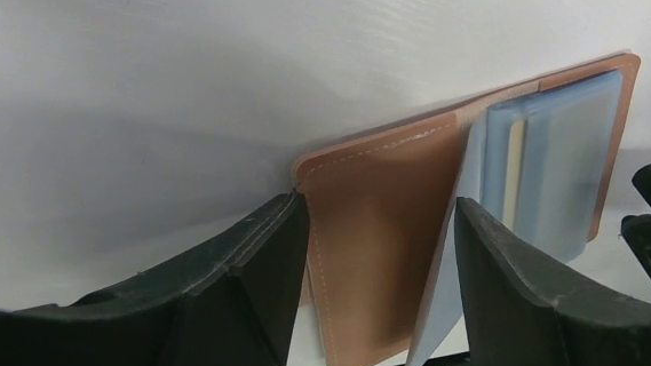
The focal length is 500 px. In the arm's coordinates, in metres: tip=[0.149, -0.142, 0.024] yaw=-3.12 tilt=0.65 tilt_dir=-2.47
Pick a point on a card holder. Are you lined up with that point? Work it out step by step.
Card holder: pixel (375, 183)
Where the gripper would land if it went straight down: (355, 179)
Offset right in the image ≈ 0.008 m
Offset up in the image ≈ -0.004 m
Image right, in the arm's axes = (cos(yaw), sin(yaw)) = (cos(-3.12), sin(-3.12)) = (-1.000, -0.022)
Image up, in the arm's axes = (-sin(yaw), cos(yaw)) = (0.022, -1.000)
Move = offset right * image right + offset up * image up = 0.008 * (-1.000, -0.022) + (-0.004) * (0.022, -1.000) = (-0.008, 0.004) m
New position = tip + move = (0.149, -0.142) + (-0.008, 0.004) = (0.141, -0.138) m
Distance to move = sqrt((-0.008)^2 + 0.004^2) = 0.009 m
Lined up (within 0.02 m)? 0.009 < 0.02, so yes
